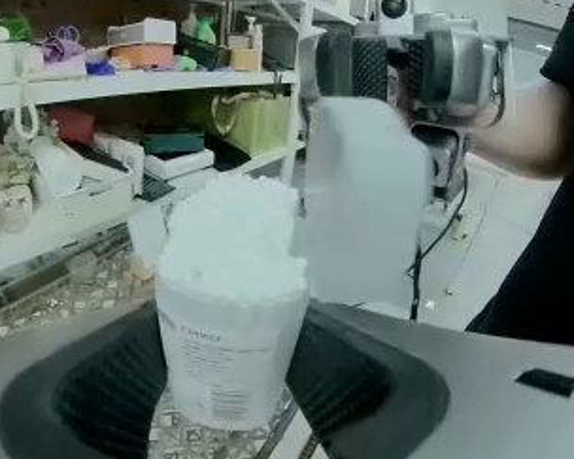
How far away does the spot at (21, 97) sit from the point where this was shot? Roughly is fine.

0.42 m

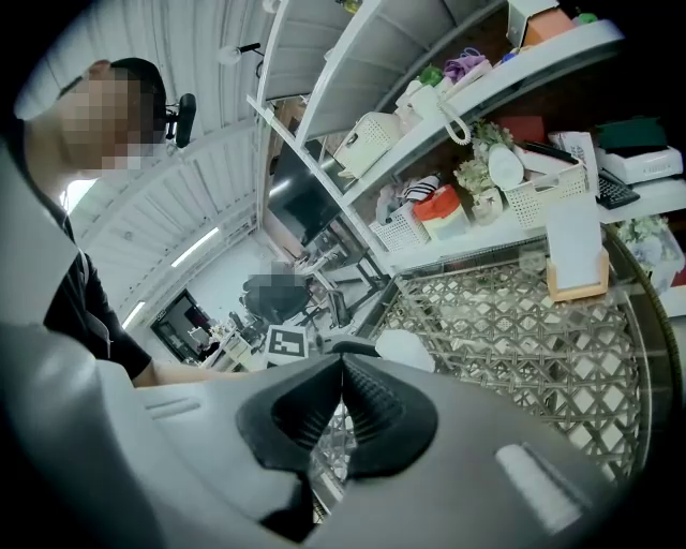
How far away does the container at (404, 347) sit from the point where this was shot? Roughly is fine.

0.22 m

